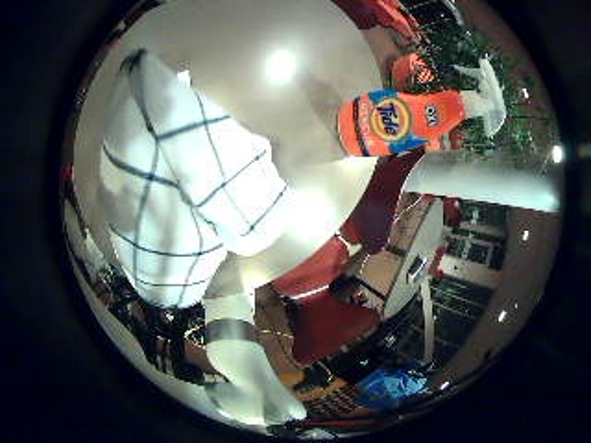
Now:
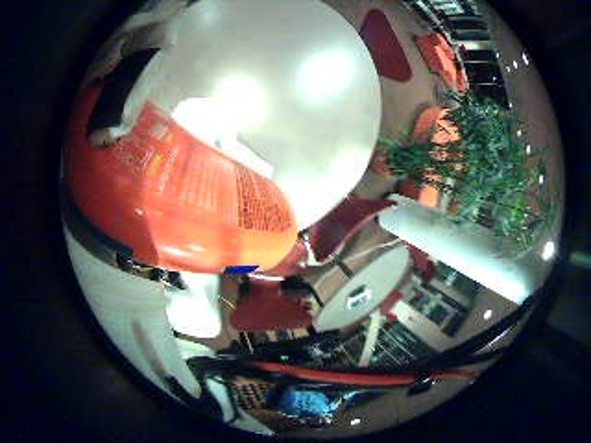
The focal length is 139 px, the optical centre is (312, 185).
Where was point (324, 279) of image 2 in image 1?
[364, 265]
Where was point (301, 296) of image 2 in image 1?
[352, 292]
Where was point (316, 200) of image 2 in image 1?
[351, 175]
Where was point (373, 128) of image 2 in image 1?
[374, 70]
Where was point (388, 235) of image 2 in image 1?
[409, 197]
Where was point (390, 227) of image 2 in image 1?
[410, 187]
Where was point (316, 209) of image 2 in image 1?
[355, 188]
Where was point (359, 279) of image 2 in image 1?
[412, 252]
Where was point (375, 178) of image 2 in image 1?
hidden
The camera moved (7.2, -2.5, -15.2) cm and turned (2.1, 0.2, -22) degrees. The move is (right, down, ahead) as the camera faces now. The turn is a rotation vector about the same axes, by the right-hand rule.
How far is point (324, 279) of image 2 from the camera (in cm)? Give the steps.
In image 1: (364, 265)
Lens distortion: too large to triangulate
Depth ~ 180.5 cm
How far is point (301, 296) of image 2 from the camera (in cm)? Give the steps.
In image 1: (352, 292)
Lens distortion: too large to triangulate
Depth ~ 121.2 cm
